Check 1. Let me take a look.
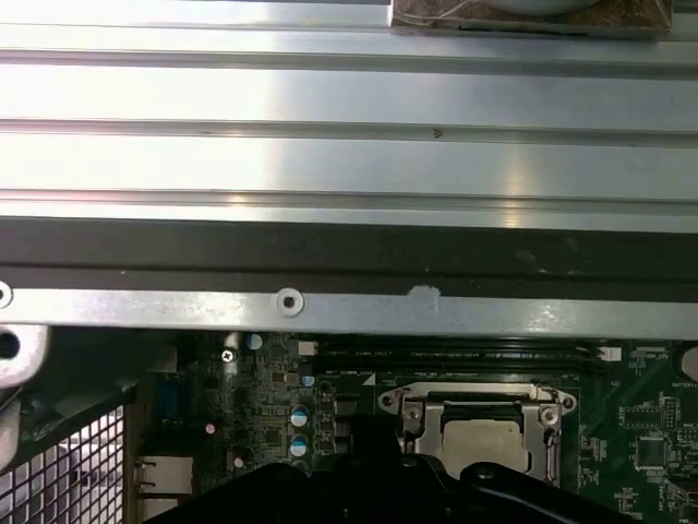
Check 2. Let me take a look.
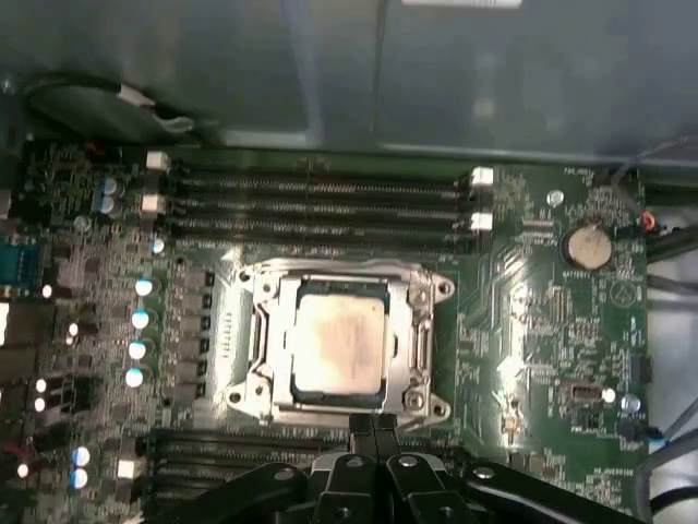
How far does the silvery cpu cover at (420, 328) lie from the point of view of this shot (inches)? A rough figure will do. 8 inches
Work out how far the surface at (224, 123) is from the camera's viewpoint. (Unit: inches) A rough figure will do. 8 inches
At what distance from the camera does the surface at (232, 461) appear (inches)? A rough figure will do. 8 inches
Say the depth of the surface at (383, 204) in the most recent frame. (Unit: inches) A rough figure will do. 8 inches
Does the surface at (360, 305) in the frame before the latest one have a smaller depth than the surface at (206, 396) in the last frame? yes
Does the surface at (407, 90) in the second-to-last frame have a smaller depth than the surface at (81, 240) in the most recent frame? no
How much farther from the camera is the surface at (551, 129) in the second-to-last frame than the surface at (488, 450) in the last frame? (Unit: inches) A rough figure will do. 2 inches
